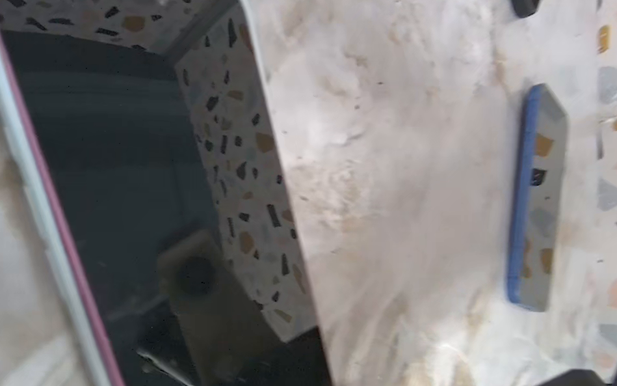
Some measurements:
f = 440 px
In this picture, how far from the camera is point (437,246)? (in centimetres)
About 24.9 cm.
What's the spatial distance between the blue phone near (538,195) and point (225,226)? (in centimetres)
About 28.3 cm.
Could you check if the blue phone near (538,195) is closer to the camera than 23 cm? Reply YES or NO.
NO.
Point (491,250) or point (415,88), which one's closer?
Point (415,88).
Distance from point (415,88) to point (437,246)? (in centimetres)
About 7.6 cm.
